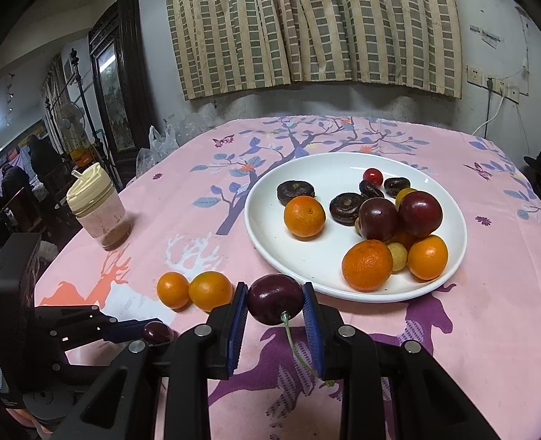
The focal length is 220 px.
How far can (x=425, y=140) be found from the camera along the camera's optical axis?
41.0 cm

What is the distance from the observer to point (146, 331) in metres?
0.145

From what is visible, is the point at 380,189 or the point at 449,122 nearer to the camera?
the point at 380,189

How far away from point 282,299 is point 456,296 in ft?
0.554

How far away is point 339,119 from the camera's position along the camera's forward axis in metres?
0.532

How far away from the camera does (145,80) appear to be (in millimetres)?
1156

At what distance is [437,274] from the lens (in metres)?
0.140

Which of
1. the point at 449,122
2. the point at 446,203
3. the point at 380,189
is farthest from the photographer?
the point at 449,122

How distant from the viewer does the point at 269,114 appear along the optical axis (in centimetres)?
109.8

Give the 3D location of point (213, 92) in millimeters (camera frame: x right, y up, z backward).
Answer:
(-301, 680, -1019)

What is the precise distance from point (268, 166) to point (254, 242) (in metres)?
0.222

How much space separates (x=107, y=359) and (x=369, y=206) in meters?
0.292

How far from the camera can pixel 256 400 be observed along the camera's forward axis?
120 millimetres

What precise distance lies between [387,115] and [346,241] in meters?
0.935

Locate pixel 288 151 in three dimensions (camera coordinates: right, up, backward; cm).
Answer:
(3.4, 13.4, -42.2)

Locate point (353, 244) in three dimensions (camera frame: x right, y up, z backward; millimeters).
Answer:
(84, -24, -214)

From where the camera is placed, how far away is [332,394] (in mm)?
115

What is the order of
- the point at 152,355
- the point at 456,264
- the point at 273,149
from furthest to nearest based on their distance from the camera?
the point at 273,149, the point at 456,264, the point at 152,355

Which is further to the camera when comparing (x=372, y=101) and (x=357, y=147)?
(x=372, y=101)

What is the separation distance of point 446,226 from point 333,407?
215 mm

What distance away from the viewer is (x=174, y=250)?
0.844 ft

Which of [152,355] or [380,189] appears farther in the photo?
[380,189]

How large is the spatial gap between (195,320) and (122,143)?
70.04 inches
